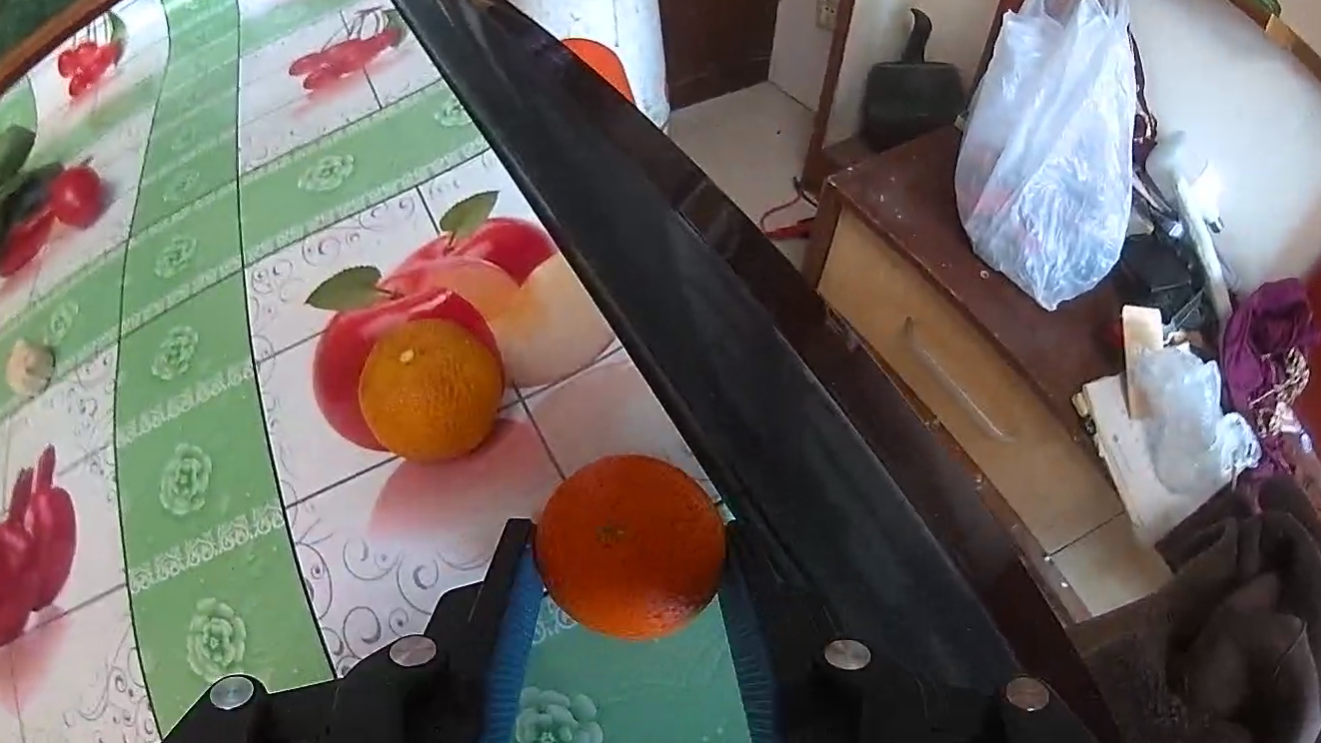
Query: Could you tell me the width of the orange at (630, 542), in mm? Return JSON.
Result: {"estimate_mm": 34}
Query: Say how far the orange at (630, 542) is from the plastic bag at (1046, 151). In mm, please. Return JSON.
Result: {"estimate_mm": 745}
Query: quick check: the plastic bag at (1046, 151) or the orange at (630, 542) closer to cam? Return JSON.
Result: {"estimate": "orange"}
